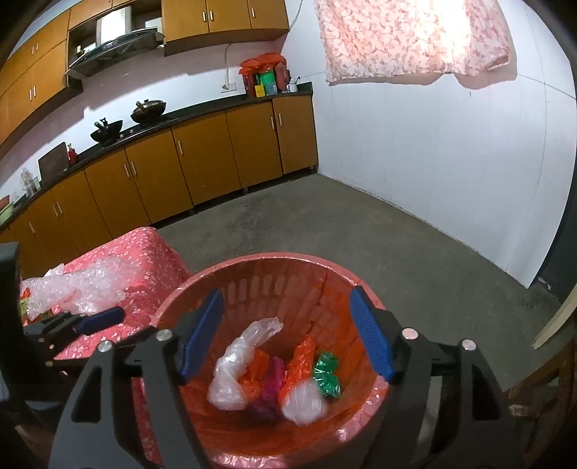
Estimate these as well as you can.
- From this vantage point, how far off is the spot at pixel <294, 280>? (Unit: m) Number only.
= 0.323
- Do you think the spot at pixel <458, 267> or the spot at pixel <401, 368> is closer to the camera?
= spot at pixel <401, 368>
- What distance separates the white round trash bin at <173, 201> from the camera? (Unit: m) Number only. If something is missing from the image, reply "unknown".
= unknown
